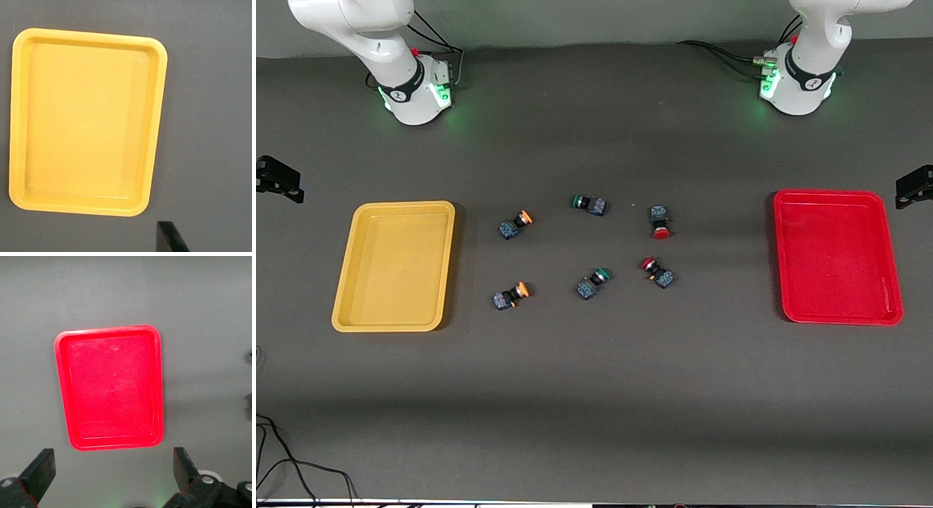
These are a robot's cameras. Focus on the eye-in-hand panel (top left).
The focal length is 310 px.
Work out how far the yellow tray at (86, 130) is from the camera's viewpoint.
23.0 in

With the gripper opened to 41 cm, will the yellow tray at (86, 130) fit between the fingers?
yes

